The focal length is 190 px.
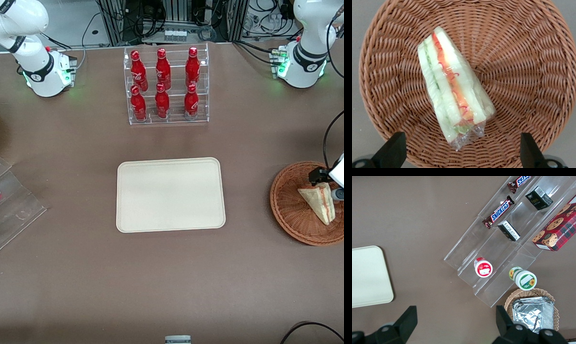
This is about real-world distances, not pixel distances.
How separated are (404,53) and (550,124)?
23.8cm

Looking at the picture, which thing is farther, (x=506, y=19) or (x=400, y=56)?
(x=400, y=56)

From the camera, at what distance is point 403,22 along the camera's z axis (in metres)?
0.271

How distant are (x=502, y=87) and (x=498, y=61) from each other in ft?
0.134

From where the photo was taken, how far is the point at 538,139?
27.6 cm

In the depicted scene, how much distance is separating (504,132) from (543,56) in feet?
0.446

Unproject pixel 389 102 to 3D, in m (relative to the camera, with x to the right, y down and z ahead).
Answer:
(-0.109, 0.027, 0.298)

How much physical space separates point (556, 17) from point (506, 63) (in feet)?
0.305

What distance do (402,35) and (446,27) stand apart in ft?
0.211

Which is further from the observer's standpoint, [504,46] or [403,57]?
[403,57]

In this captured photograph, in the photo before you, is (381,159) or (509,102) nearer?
(381,159)

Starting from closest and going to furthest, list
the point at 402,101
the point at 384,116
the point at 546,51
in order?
the point at 546,51, the point at 384,116, the point at 402,101

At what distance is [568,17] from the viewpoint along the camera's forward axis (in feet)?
0.918

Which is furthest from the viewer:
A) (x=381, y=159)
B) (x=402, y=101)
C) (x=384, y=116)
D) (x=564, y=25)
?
(x=402, y=101)

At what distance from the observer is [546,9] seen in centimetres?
22.4

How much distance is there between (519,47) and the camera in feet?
0.922

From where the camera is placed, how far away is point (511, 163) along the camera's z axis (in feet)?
0.926

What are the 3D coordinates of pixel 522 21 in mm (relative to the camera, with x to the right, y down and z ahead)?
(85, -90, 271)

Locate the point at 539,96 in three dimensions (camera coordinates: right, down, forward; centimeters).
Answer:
(11.7, 1.9, 29.3)

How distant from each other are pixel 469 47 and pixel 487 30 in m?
0.037

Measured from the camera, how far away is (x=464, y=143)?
196mm

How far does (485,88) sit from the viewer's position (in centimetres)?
29.8

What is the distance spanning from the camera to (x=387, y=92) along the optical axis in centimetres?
29.6
